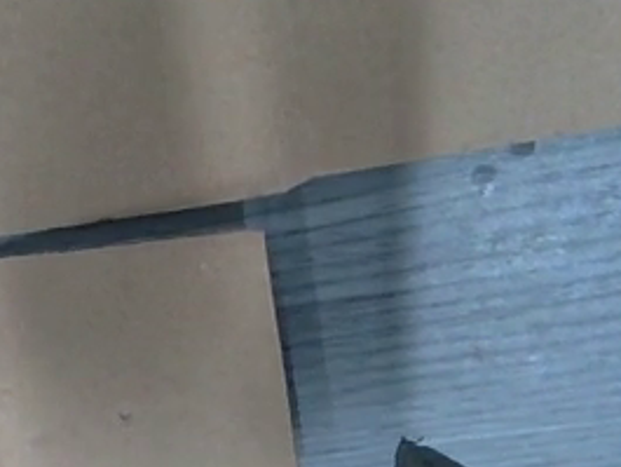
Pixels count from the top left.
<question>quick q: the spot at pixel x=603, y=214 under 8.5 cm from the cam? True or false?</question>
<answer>False.</answer>
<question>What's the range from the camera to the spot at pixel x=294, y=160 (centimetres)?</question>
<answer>15.1 cm.</answer>
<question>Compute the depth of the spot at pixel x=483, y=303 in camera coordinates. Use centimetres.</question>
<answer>16.1 cm.</answer>
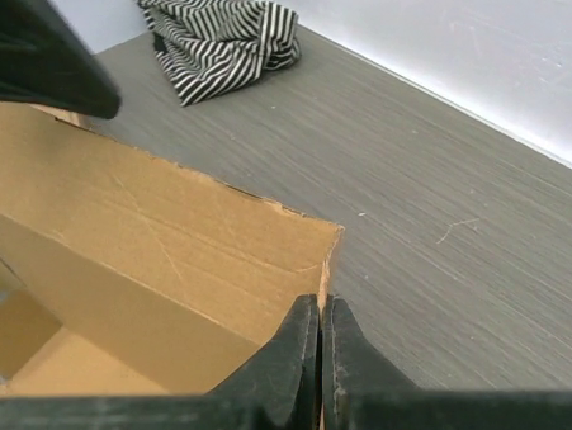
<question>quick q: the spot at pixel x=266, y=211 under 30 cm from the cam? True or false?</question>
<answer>True.</answer>
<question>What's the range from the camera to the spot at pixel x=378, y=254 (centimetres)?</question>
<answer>46.2 cm.</answer>
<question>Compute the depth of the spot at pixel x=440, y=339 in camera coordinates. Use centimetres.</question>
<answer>39.8 cm.</answer>
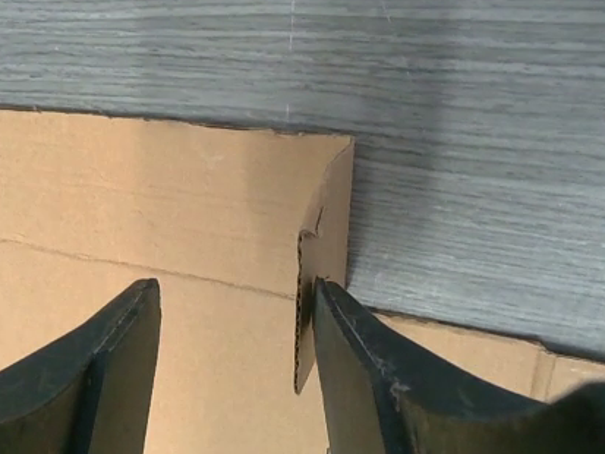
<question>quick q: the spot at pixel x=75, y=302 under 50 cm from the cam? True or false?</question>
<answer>True.</answer>
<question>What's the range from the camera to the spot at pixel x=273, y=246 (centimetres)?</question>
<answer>20.3 cm.</answer>
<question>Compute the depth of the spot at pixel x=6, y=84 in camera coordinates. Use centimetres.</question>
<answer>21.6 cm.</answer>
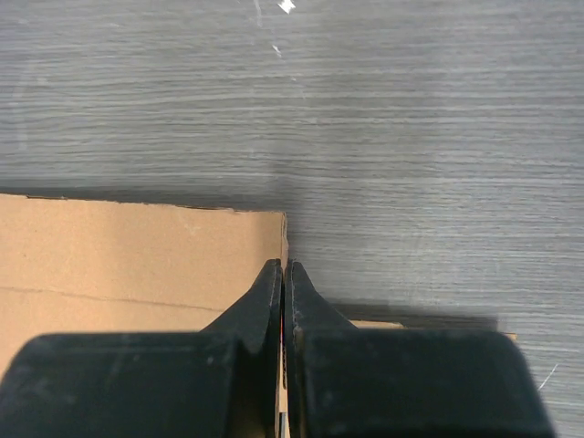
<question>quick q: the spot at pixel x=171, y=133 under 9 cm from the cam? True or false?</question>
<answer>False.</answer>
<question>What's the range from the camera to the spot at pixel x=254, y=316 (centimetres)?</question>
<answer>8.8 cm.</answer>
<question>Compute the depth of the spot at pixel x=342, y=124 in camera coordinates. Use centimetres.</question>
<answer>19.9 cm.</answer>
